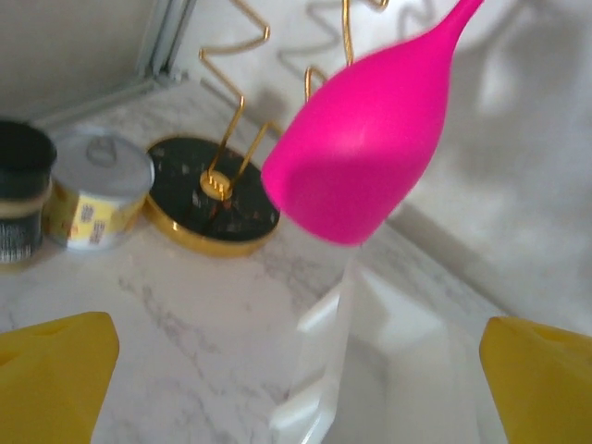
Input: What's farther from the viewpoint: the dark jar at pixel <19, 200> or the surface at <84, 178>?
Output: surface at <84, 178>
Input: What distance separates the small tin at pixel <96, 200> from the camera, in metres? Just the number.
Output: 0.246
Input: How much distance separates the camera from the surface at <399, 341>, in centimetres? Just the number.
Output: 36.3
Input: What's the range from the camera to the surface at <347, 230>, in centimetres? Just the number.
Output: 20.8
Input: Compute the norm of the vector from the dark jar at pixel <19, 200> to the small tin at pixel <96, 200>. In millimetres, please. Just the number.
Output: 52
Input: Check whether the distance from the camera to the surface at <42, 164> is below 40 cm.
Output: Yep
